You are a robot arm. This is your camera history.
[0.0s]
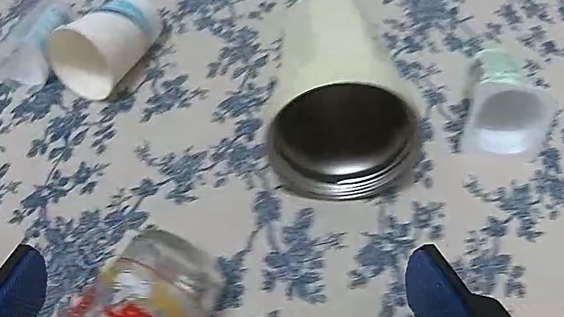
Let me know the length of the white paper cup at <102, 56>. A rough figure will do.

Probably 10 cm.

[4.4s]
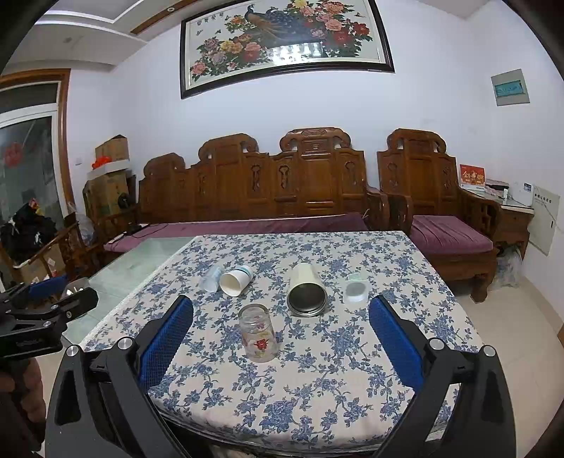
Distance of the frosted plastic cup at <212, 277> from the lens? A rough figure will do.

Estimated at 58 cm.

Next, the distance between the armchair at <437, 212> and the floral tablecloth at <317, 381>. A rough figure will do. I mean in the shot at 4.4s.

Somewhere around 158 cm.

